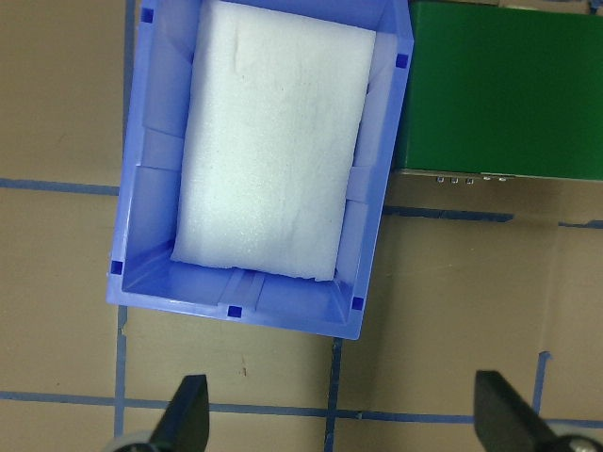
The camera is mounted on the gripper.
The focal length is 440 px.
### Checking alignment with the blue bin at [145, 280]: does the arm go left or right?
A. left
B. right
A. left

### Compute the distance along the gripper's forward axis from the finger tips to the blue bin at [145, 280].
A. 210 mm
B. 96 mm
A. 210 mm

